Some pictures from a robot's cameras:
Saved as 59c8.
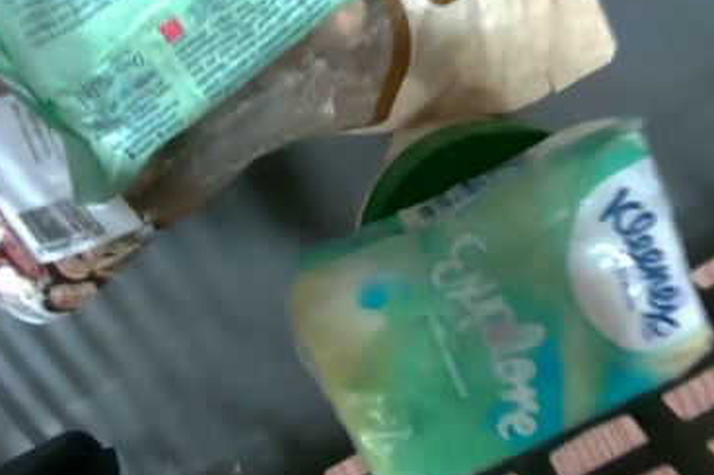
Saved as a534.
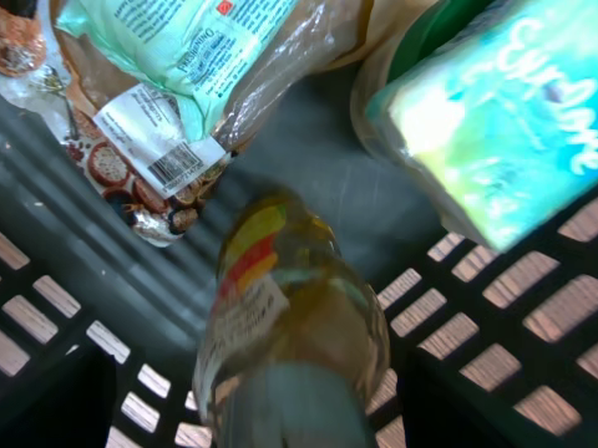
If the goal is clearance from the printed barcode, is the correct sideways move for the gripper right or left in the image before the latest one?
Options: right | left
right
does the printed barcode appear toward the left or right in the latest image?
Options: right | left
left
